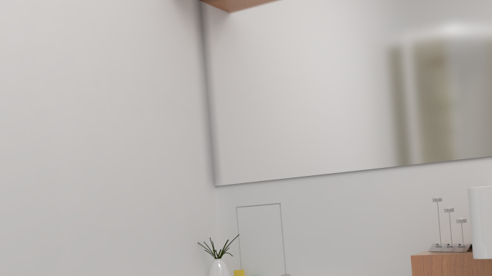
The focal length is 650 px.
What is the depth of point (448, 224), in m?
2.286
